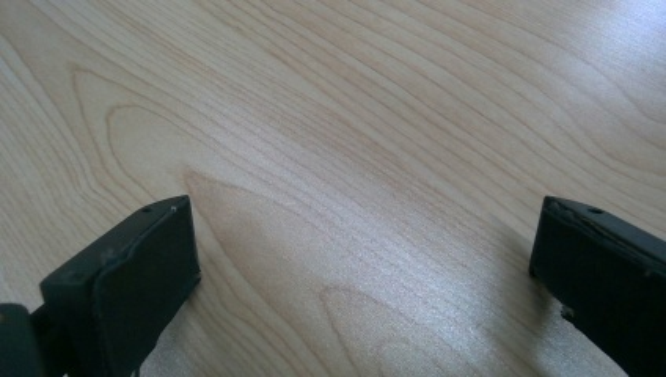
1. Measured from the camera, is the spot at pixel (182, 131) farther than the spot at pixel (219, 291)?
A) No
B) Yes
B
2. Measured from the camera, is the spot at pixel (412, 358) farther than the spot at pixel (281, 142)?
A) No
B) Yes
A
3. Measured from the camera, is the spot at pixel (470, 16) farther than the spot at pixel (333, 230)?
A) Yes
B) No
A
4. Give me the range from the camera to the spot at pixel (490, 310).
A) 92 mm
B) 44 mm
A
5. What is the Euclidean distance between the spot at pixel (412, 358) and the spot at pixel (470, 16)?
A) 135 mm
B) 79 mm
A
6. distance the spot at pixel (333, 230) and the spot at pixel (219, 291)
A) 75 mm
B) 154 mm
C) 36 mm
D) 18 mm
C
